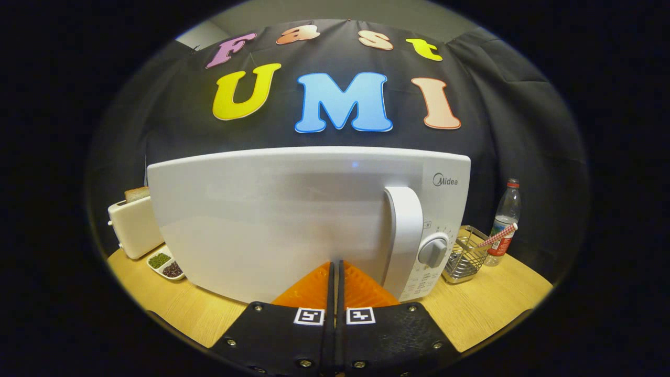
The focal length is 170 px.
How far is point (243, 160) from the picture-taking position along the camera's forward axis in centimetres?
11.9

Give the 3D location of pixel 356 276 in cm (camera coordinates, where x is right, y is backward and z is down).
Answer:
(1.6, -11.1, 7.4)

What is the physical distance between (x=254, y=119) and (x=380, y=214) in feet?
2.024

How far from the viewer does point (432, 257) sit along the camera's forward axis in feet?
0.457

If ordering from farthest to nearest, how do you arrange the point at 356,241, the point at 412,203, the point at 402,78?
the point at 402,78, the point at 356,241, the point at 412,203

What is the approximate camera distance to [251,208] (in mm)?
126

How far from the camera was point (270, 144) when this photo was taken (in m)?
0.549

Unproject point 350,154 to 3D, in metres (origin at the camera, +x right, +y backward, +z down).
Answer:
(0.011, -0.120, -0.028)

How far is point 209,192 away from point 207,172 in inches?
0.78

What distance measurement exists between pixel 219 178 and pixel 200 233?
75 millimetres

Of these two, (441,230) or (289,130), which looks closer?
(441,230)

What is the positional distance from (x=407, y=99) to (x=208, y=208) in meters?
0.669

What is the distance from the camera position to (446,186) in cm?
13.0

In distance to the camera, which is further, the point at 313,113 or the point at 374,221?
the point at 313,113

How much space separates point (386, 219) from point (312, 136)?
0.487m

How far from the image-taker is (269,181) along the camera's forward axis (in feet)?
0.401

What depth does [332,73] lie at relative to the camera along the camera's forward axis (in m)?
0.524

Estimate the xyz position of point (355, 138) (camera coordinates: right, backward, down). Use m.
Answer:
(0.066, -0.534, -0.186)

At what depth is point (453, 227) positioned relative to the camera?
14.2cm

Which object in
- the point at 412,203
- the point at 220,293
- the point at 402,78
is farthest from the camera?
the point at 402,78

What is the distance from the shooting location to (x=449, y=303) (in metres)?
0.163

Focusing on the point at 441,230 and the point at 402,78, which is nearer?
the point at 441,230

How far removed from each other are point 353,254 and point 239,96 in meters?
0.748
